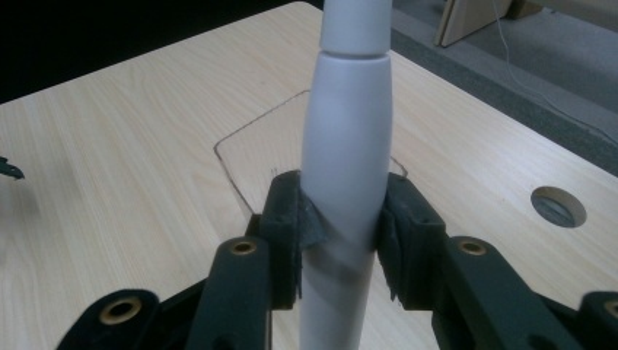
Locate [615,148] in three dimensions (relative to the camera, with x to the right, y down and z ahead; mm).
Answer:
(1239, -108, 1271)

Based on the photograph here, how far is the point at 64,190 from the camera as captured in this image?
1.112 feet

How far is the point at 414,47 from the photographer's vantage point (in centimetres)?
171.4

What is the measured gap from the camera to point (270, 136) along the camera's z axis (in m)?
0.257

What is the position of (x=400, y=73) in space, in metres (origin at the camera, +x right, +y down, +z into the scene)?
(0.133, -0.147, 0.460)

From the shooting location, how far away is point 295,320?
258 mm

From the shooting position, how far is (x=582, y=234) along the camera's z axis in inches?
11.82

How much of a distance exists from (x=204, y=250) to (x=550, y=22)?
238.9 cm

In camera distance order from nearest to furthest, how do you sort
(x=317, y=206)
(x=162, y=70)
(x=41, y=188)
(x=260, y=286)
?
(x=260, y=286)
(x=317, y=206)
(x=41, y=188)
(x=162, y=70)

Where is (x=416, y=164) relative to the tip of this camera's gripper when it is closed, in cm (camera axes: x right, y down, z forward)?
(11.2, -1.9, 24.3)

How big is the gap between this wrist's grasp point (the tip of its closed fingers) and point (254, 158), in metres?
0.159

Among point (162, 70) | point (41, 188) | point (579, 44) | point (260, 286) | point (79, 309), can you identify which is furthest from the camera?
point (579, 44)

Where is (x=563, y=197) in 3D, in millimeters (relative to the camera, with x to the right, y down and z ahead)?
(269, 24, 332)

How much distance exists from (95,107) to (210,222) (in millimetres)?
257

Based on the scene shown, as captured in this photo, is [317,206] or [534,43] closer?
[317,206]

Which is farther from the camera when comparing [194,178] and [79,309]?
[194,178]

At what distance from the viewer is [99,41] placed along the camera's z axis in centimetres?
52.2

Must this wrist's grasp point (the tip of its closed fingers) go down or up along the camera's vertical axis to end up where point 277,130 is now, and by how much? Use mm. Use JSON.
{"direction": "up", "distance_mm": 42}

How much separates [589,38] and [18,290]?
248.0cm

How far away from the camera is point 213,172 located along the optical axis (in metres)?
0.352

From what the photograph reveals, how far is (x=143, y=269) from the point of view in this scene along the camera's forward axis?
0.937ft

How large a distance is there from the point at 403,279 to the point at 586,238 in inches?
12.87

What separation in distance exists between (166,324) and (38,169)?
16.03 inches

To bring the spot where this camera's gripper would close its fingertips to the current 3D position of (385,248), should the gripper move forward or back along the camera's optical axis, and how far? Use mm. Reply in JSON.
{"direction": "back", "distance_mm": 25}

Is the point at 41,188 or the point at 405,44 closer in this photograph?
the point at 41,188

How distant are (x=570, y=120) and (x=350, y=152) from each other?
1.727m

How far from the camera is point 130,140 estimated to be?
38.2 cm
